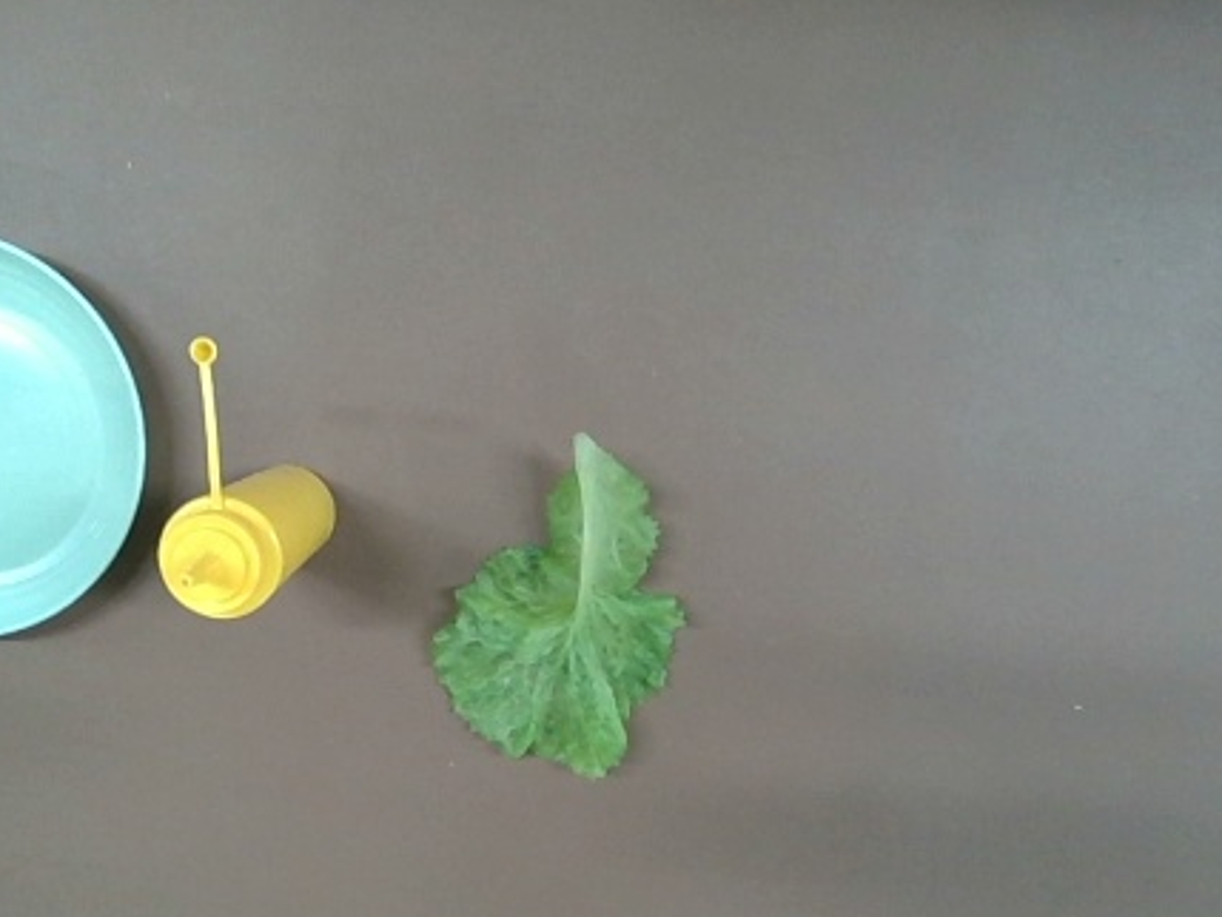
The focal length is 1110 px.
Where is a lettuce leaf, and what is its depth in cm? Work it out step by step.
Pixel: (562, 627)
Edge pixels: (488, 742), (657, 523)
Size in the image = √((657 − 488)² + (742 − 523)²) = 277 px
Real size ≈ 14.3 cm
Depth = focal length × real size ÷ size in the image = 1110 × 14.3 ÷ 277 = 57.3 cm
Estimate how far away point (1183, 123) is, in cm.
50.7
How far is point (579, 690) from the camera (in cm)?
55.3
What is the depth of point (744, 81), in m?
0.511
